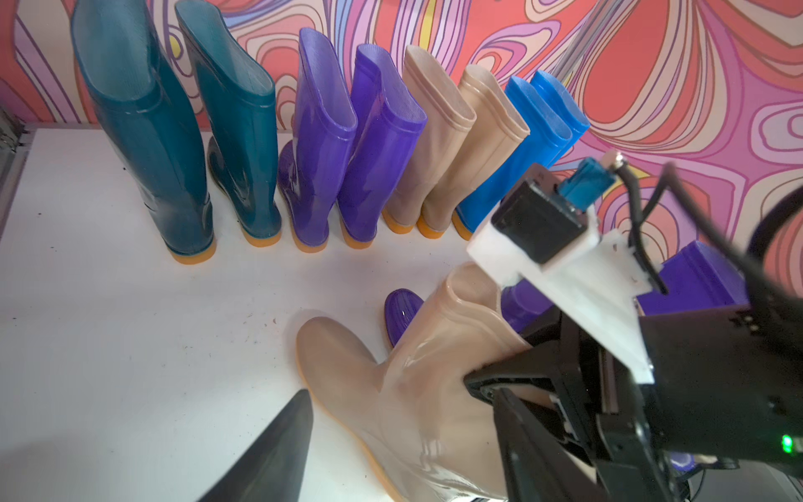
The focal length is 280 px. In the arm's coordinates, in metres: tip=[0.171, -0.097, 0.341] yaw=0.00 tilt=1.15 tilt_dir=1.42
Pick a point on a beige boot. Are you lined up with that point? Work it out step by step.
Beige boot: at (433, 89)
Spot straight below the gripper: (318, 459)
Error right in the image ~ 0.061 m
Error up in the image ~ 0.367 m
Image right, in the arm's axes = (cos(yaw), sin(yaw)) = (cos(0.00), sin(0.00)) = (1.000, 0.000)
Image up, in the arm's axes = (-sin(yaw), cos(yaw)) = (0.000, 1.000)
Move = error right * image right + error up * image up = 0.061 * (1.000, 0.000) + 0.367 * (0.000, 1.000) = (0.061, 0.367) m
Target = tip + move = (0.171, -0.097) + (0.061, 0.367) = (0.232, 0.270) m
Length of the move = sqrt(0.061**2 + 0.367**2) = 0.372 m
Lined up (within 0.02 m)? 0.372 >= 0.02, so no
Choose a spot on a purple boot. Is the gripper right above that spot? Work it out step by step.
Purple boot: at (313, 157)
Spot straight below the gripper: (318, 459)
Error right in the image ~ -0.069 m
Error up in the image ~ 0.259 m
Image right, in the arm's axes = (cos(yaw), sin(yaw)) = (cos(0.00), sin(0.00)) = (1.000, 0.000)
Image up, in the arm's axes = (-sin(yaw), cos(yaw)) = (0.000, 1.000)
Move = error right * image right + error up * image up = -0.069 * (1.000, 0.000) + 0.259 * (0.000, 1.000) = (-0.069, 0.259) m
Target = tip + move = (0.171, -0.097) + (-0.069, 0.259) = (0.102, 0.162) m
Length of the move = sqrt((-0.069)**2 + 0.259**2) = 0.268 m
Lined up (within 0.02 m)? 0.268 >= 0.02, so no
